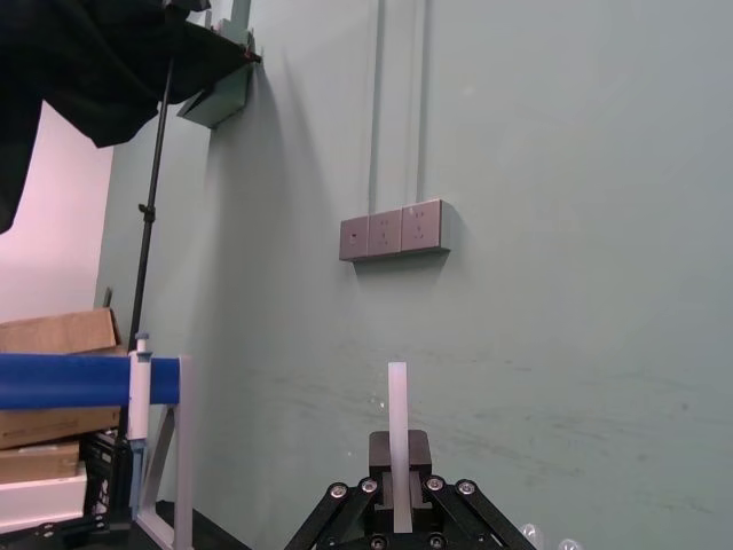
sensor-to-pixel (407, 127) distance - 93 centimetres
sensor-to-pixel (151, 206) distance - 113 centimetres
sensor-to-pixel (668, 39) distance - 61 centimetres
